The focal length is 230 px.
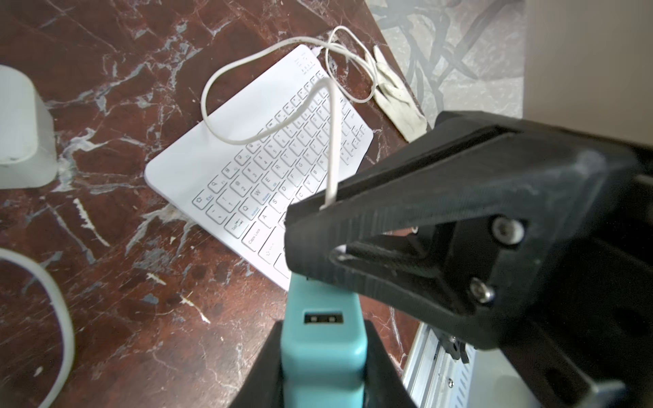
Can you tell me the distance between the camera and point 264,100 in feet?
0.786

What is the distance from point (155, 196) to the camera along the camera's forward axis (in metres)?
0.162

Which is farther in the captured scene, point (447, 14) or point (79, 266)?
point (447, 14)

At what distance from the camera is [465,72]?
0.494m

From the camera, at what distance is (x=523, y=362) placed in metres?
0.072

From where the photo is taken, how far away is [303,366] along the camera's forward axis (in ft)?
0.209

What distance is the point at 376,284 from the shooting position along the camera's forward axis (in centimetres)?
7.6

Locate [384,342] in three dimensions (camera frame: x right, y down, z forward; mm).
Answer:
(68, 148, 258)

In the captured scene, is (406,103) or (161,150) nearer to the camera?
(161,150)

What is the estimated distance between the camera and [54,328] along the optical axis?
0.393ft

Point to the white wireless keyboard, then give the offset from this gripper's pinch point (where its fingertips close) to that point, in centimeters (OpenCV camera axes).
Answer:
(247, 170), offset (-6.9, -7.8, 11.1)

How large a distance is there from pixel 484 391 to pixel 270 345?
17.52 inches

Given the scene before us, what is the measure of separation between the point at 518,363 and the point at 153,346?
0.608ft

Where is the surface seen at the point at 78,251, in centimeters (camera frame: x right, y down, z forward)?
(-14.3, 2.6, 13.2)

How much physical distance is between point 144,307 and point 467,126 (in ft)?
0.647

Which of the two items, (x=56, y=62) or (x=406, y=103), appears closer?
(x=56, y=62)

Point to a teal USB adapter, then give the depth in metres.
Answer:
(322,357), 0.063 metres

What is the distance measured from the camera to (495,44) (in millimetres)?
449

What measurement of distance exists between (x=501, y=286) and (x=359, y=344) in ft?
0.147
